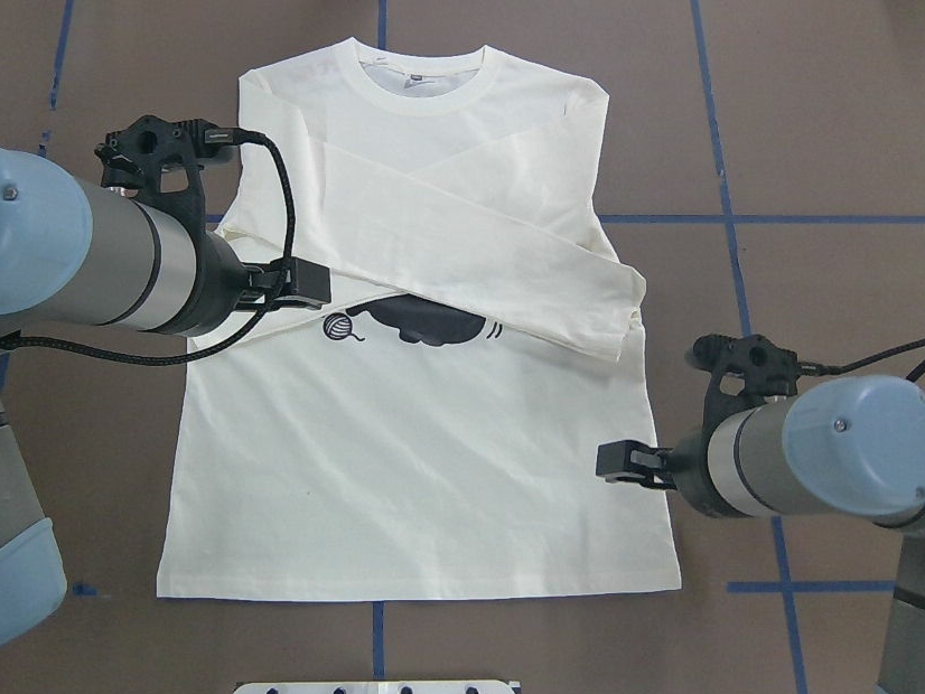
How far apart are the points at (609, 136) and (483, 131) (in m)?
0.15
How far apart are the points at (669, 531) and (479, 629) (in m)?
0.21
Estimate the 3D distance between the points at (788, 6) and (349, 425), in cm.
78.8
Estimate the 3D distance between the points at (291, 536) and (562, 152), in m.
0.53
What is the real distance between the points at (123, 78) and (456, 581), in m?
0.70
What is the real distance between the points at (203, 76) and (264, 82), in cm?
8.6
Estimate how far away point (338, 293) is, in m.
0.85
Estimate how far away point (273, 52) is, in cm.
98.1
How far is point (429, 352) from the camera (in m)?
0.84
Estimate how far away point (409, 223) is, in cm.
89.1
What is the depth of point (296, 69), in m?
0.97
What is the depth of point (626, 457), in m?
0.64
